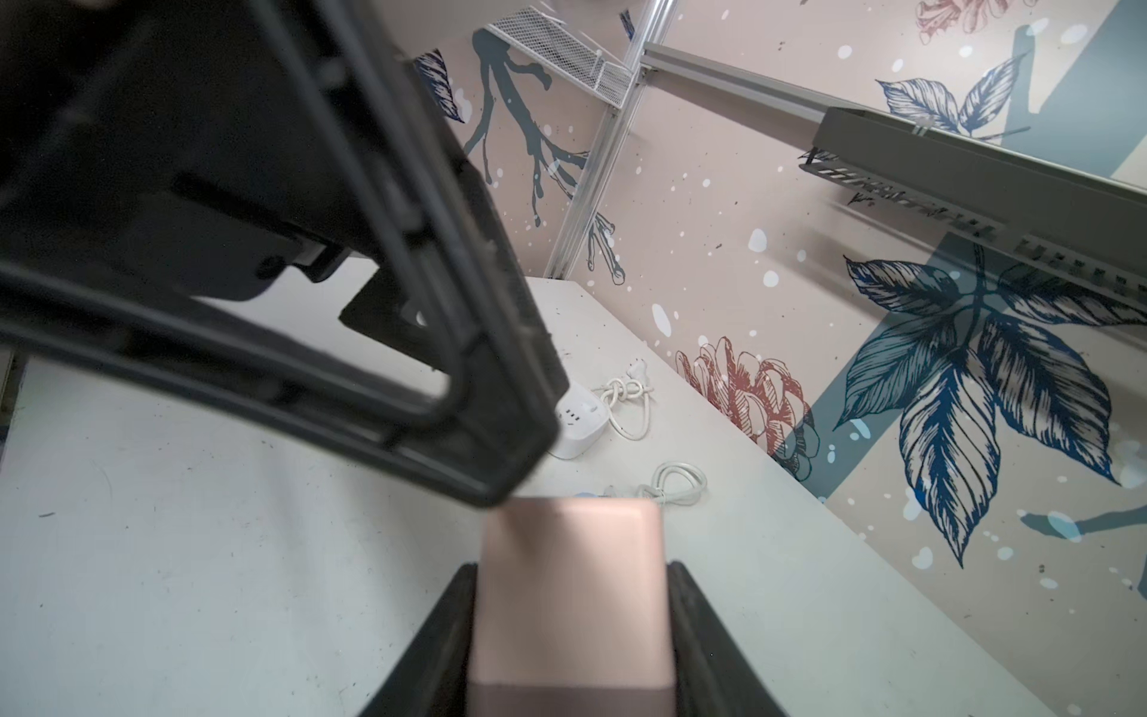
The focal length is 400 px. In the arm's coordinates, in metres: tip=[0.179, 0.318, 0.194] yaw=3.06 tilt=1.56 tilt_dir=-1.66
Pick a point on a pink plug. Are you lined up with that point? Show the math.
Pink plug: pixel (571, 596)
Spot straight below the gripper: (567, 581)
Gap right in the picture ≈ -0.003 m
Gap up in the picture ≈ -0.010 m
Picture right, in the arm's axes = (cos(yaw), sin(yaw)) = (cos(3.06), sin(3.06)) = (-0.997, 0.082)
Picture up, in the arm's axes = (-sin(yaw), cos(yaw)) = (-0.082, -0.997)
Move = gap right * picture right + gap up * picture up = -0.003 * (-0.997, 0.082) + (-0.010) * (-0.082, -0.997) = (0.004, 0.010) m
New position = tip + move = (0.179, 0.318) + (0.004, 0.010) = (0.183, 0.328) m
Distance to move = sqrt(0.004^2 + 0.010^2) = 0.011 m
Lined up (within 0.02 m)? 0.011 < 0.02, so yes
